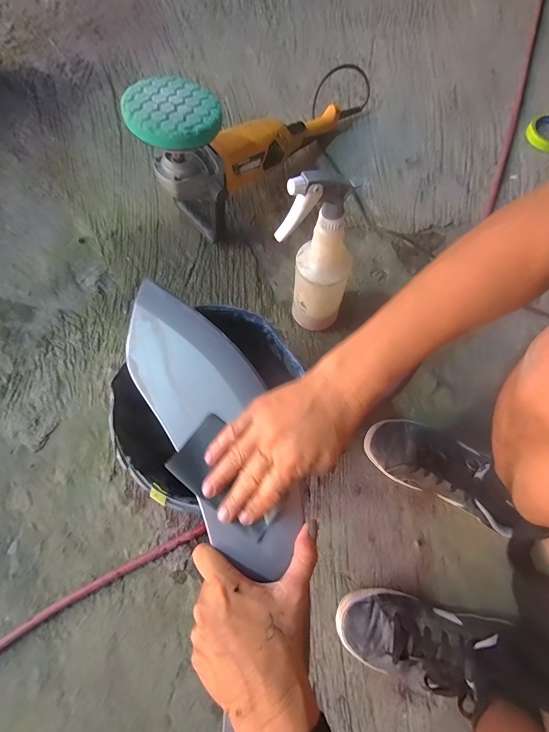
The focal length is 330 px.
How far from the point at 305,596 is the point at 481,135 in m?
0.975

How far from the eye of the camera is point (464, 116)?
2.540 ft

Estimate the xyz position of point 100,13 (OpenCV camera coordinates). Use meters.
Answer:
(-0.442, -0.896, 0.869)

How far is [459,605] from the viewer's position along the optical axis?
522mm

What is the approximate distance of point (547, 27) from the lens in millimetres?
825

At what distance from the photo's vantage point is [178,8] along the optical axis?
86.9 centimetres

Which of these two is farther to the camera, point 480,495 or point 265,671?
point 480,495

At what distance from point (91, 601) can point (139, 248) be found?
2.088 ft

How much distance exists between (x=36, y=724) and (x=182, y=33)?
1.400 meters

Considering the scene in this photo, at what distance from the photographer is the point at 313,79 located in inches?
31.53

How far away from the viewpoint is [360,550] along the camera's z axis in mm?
536

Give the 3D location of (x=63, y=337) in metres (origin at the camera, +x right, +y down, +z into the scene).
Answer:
(-0.404, -0.053, 0.646)

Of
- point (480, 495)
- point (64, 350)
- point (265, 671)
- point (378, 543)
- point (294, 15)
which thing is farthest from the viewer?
point (294, 15)

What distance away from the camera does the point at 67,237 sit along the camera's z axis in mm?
703

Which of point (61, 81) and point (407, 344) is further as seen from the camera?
point (61, 81)

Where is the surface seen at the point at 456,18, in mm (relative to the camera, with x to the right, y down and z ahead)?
(468, -891, 866)

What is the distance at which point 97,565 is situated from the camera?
21.11 inches

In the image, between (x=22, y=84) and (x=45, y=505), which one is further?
(x=22, y=84)

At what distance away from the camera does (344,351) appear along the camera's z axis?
11.96 inches

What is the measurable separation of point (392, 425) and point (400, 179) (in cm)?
53.6

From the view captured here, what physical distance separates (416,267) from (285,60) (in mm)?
625

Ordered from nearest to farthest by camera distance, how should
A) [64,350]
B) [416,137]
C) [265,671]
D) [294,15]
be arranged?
1. [265,671]
2. [64,350]
3. [416,137]
4. [294,15]

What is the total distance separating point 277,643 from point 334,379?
0.223 meters
